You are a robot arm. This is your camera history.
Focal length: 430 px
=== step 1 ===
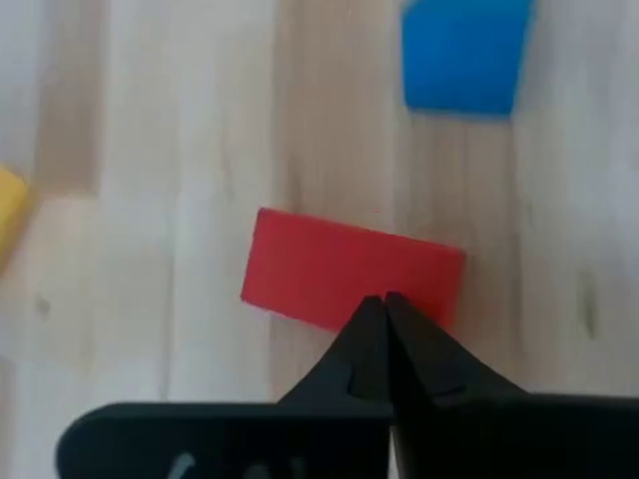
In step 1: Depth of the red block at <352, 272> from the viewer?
4 in
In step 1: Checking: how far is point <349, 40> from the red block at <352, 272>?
3 in
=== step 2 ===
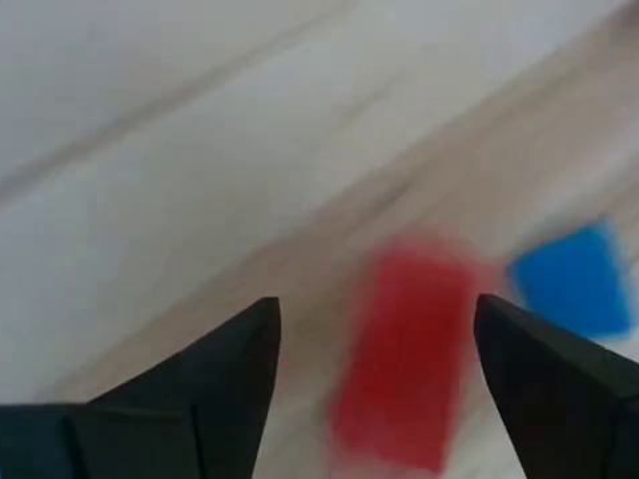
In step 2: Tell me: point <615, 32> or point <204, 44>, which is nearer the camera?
Point <204, 44>
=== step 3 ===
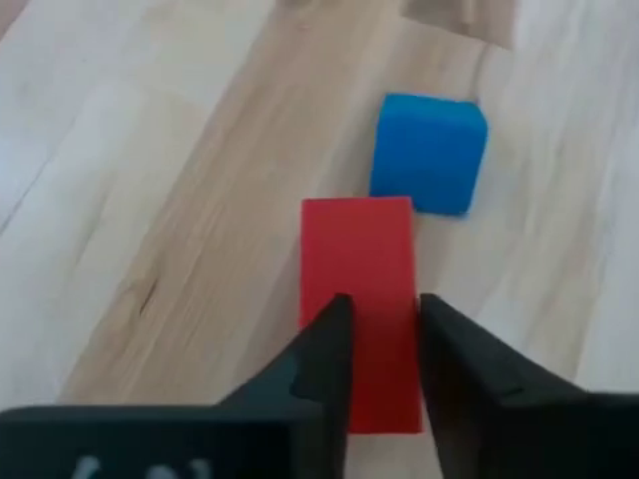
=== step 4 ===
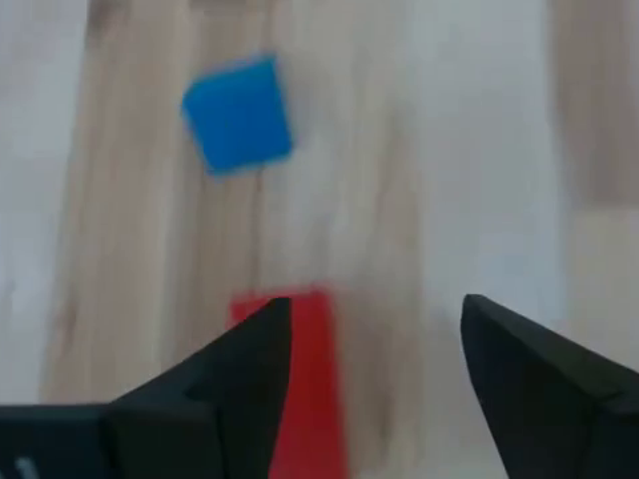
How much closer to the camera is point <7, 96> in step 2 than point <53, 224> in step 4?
2 in
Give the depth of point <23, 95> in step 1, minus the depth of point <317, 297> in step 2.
3 in
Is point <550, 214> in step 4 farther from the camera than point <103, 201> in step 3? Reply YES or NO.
YES
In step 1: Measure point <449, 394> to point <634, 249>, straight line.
3 in
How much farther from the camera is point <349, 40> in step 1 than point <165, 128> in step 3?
1 in
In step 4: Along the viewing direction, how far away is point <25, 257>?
6 in
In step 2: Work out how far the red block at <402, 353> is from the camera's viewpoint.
5 in
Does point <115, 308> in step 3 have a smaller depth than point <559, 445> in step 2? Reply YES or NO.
NO
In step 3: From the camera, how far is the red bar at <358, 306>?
4 in
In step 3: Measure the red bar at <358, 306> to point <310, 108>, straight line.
2 in
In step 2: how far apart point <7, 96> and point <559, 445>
6 in
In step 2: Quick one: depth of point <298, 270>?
5 in
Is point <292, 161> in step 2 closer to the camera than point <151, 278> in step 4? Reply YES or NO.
YES
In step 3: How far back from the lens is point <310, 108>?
4 in
